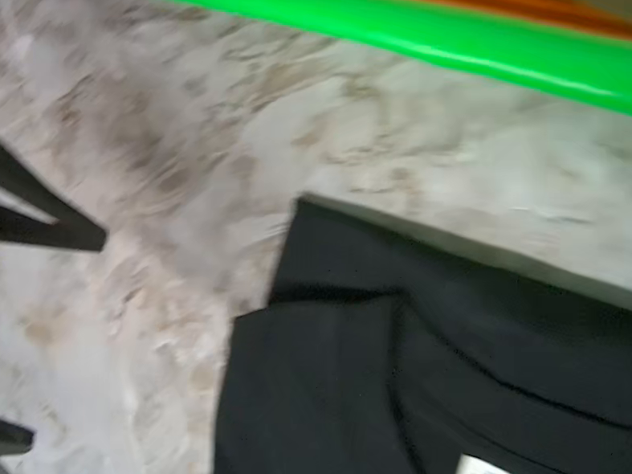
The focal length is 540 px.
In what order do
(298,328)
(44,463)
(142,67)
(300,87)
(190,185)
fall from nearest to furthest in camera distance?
(298,328) < (300,87) < (190,185) < (142,67) < (44,463)

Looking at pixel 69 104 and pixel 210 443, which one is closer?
pixel 210 443

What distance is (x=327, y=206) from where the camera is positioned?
0.917ft

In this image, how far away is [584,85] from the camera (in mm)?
133

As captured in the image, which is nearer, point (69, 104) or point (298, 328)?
point (298, 328)

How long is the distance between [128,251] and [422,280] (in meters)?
0.202

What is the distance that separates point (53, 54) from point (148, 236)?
0.546 feet

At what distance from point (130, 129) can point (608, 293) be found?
291mm

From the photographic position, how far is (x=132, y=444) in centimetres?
34.5

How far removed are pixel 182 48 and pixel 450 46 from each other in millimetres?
229

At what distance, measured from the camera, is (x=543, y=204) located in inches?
8.86

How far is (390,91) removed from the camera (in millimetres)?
262

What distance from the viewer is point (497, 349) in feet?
0.736

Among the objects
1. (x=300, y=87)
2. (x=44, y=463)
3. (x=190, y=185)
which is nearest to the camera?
(x=300, y=87)

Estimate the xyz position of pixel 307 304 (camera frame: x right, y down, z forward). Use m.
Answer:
(-0.003, 0.029, 0.261)

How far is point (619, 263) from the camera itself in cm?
21.0

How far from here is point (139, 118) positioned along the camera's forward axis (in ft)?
1.158

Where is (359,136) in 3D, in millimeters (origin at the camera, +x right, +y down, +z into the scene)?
(22, -48, 271)

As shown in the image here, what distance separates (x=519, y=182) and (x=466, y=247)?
35mm

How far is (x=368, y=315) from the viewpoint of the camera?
9.75 inches

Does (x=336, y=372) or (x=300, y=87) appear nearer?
(x=336, y=372)

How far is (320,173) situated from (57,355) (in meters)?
0.236

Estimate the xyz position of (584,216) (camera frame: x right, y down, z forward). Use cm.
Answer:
(11.0, -0.8, 21.7)
